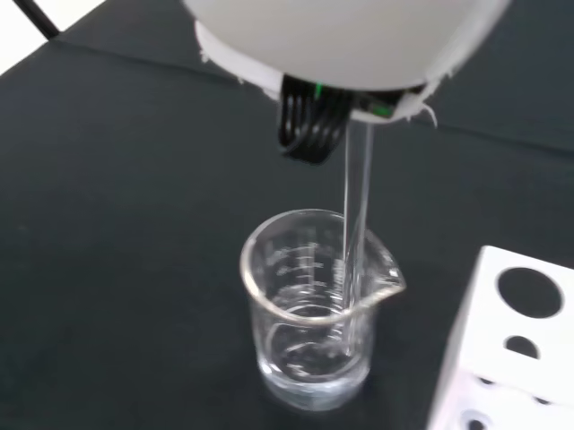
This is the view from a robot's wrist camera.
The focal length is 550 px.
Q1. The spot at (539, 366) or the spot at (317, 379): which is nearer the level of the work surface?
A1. spot at (317, 379)

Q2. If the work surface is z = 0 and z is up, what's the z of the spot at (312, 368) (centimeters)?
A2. 5.0

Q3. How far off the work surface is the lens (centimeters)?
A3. 29.7

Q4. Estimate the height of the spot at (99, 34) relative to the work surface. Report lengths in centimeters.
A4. 0.0

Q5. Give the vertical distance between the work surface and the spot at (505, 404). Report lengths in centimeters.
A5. 1.5

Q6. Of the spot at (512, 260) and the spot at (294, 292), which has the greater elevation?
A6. spot at (512, 260)

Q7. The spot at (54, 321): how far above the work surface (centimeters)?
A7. 0.0

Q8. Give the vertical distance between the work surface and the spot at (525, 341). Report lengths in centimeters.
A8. 8.1

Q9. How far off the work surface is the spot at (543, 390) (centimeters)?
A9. 8.5

